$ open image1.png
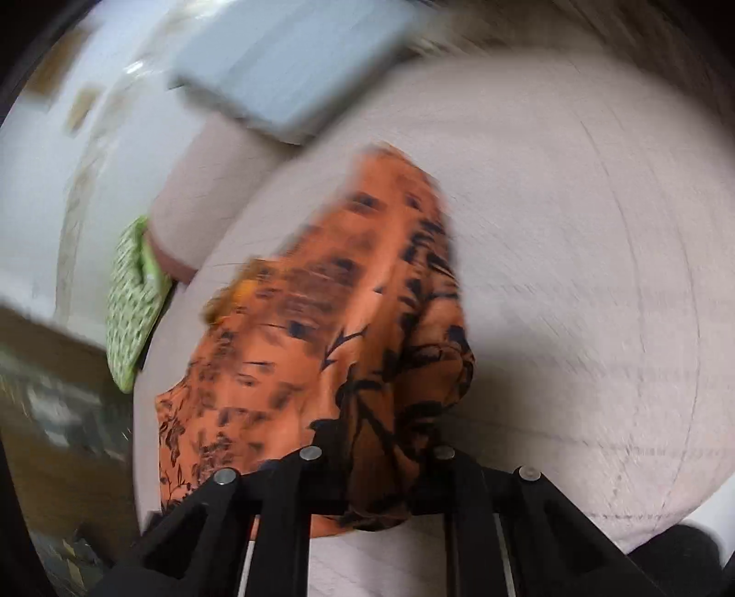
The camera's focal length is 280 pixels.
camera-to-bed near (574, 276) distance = 11.7 centimeters
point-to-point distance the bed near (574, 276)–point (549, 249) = 2.2 centimeters
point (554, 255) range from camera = 12.7 centimeters
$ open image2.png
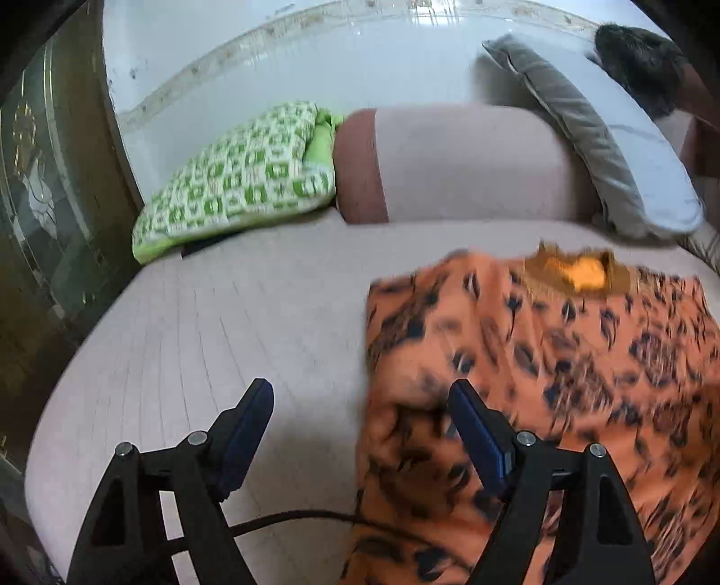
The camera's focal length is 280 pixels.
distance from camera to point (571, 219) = 39.1 centimeters
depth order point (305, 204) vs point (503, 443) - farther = Point (305, 204)
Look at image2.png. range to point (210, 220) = 48.4 centimeters
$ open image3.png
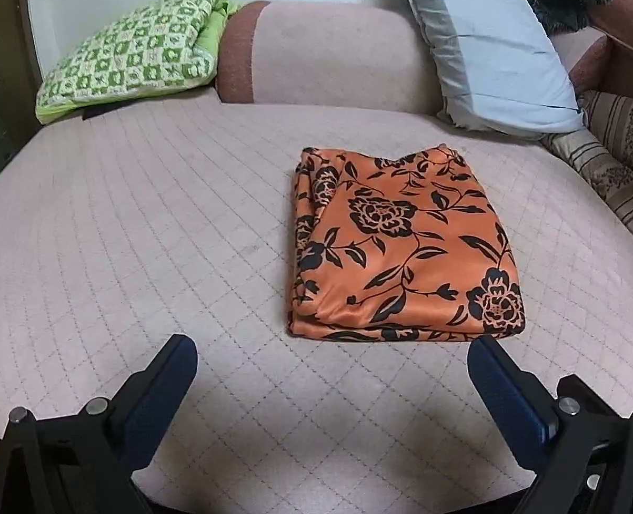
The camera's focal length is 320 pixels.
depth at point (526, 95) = 50.8 centimeters
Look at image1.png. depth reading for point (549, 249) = 13.0 centimeters
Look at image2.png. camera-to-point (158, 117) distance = 64.1 centimeters
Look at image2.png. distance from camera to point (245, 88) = 59.6 centimeters
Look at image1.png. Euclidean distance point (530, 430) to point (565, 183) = 15.0 centimeters
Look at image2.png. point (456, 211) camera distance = 45.0 centimeters
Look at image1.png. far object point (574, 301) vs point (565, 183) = Point (565, 183)
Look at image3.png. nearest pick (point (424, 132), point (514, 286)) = Point (514, 286)
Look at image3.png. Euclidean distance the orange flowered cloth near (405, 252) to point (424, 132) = 41.6 centimeters
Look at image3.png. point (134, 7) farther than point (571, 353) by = 41.1 centimeters
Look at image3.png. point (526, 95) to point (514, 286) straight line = 49.1 centimeters
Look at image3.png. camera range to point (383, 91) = 64.0 centimeters
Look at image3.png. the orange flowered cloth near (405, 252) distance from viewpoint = 30.5 centimeters
